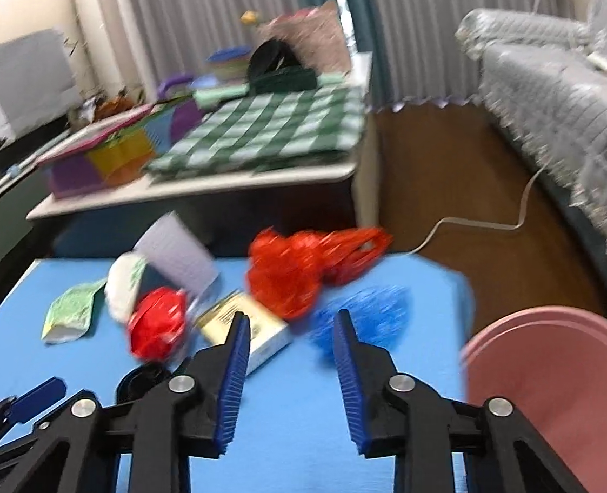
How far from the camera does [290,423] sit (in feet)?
0.731

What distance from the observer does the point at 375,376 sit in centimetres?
8.4

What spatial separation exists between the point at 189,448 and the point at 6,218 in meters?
1.558

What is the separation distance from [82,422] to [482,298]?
0.731 meters

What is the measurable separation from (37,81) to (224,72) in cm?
126.7

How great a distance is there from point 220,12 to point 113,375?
222.9cm

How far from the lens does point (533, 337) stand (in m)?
0.286

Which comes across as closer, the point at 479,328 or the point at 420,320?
the point at 420,320

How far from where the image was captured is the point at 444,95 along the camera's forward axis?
183.2 centimetres

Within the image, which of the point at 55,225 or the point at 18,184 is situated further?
the point at 18,184

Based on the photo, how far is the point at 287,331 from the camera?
279mm

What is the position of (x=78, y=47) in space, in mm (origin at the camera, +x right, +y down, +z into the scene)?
(-1413, -1263, 1454)

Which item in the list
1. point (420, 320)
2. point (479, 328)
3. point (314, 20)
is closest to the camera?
point (420, 320)

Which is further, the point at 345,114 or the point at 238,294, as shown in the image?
the point at 345,114

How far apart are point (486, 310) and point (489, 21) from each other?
1.329 metres

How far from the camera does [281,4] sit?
1.649m

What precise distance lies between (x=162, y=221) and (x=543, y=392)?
1.637 feet

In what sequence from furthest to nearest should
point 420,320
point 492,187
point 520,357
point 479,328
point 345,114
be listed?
point 492,187 > point 479,328 > point 345,114 > point 520,357 > point 420,320

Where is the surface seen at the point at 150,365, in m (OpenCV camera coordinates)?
(-0.134, 0.106, 0.258)

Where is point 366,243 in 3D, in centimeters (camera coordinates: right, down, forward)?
(6.2, -0.3, 32.3)

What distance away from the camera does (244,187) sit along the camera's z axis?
0.333m

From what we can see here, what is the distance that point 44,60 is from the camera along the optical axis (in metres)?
1.134

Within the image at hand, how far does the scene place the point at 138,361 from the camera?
29.3cm
